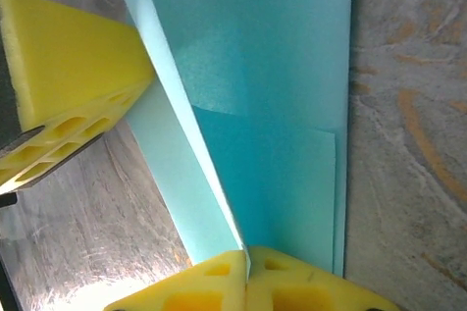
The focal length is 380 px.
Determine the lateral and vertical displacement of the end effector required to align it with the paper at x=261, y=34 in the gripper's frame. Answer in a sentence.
The move is 3 mm right and 54 mm up.
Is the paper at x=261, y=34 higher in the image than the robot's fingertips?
Yes.
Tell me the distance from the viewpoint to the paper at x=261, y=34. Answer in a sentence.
I'd estimate 83 mm.
